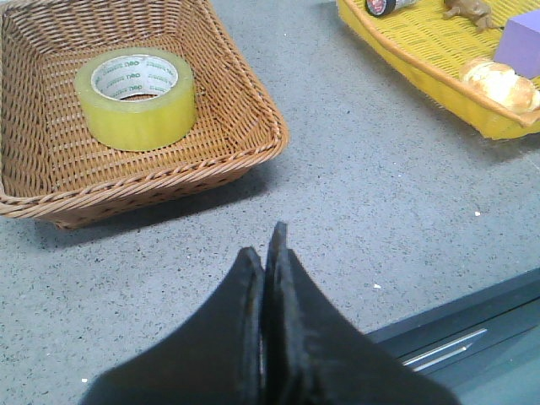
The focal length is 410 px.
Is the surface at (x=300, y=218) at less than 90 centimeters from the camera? yes
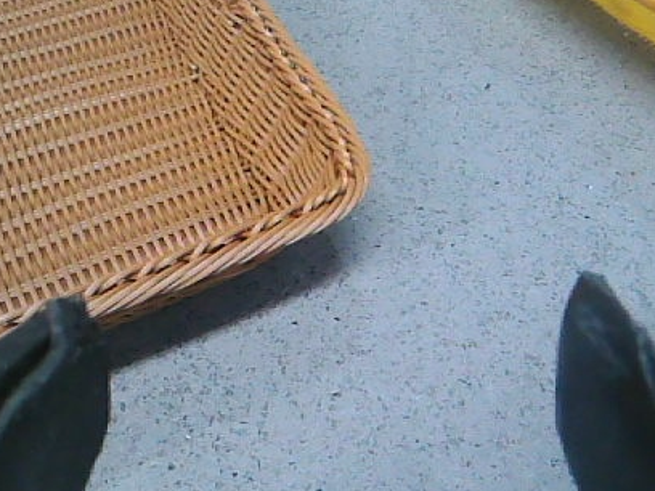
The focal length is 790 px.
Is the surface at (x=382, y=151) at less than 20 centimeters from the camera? no
